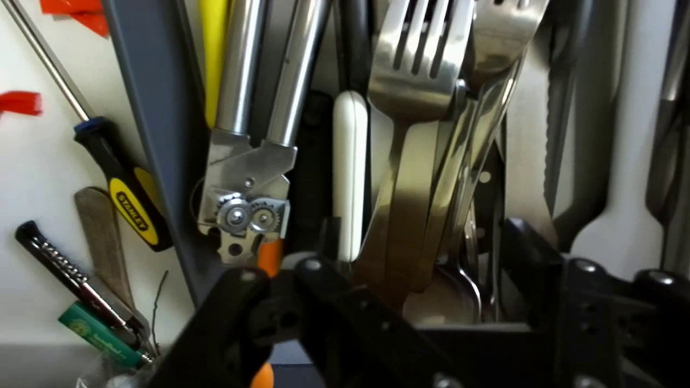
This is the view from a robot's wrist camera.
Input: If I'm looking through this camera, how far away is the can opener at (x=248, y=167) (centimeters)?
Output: 22.8
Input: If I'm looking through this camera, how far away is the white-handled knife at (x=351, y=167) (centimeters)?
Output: 23.2
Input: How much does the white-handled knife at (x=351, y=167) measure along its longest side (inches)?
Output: 4.3
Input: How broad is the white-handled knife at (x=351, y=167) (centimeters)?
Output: 2.0
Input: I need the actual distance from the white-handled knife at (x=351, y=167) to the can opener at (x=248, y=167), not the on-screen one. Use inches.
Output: 2.3
